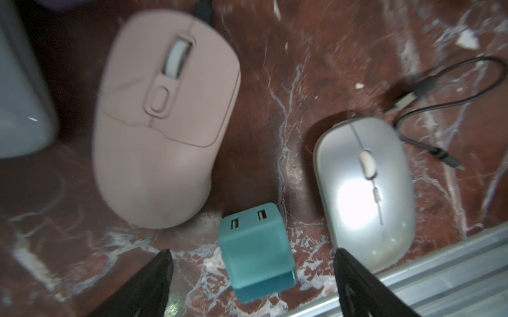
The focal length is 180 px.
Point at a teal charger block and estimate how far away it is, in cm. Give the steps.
Location: (258, 258)
Edge pixels: (225, 263), (288, 242)
Span in pixels = sqrt((288 - 225)^2 + (263 - 242)^2) = 66 px
Actual span ≈ 3.9 cm
Depth = focal length * actual span / span in pixels = 180 * 3.9 / 66 = 10.6 cm
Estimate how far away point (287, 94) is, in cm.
11.3
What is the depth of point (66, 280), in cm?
12.3
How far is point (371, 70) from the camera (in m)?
0.116
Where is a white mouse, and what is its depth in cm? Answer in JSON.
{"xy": [170, 84], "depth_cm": 7.5}
